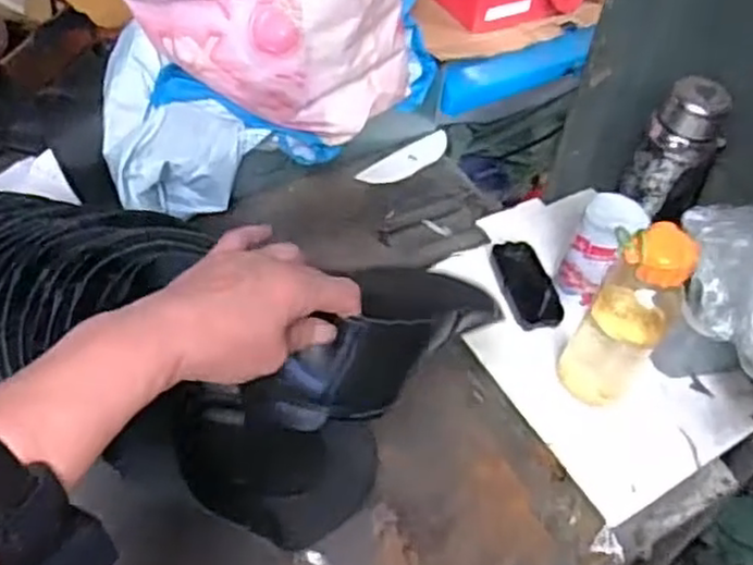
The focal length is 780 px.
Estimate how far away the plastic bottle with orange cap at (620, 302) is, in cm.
72.7
